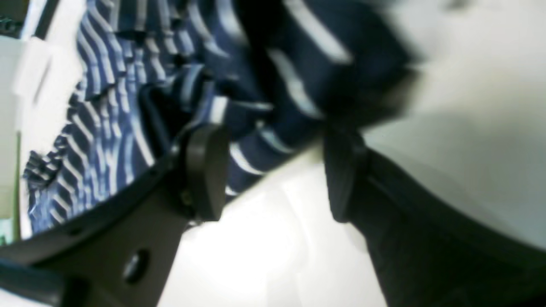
> Range to the t-shirt at (257, 106)? No need to be exact.
14 cm
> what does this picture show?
A black two-finger gripper is positioned at a rumpled navy and white striped cloth on a white surface.
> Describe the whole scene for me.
A crumpled dark navy cloth with white stripes lies across a white surface. Two dark gripper fingers come in from the bottom of the frame, close to the edge of the cloth. The image is tilted and blurry in places, with a bit of green and some pale shapes at the left edge.
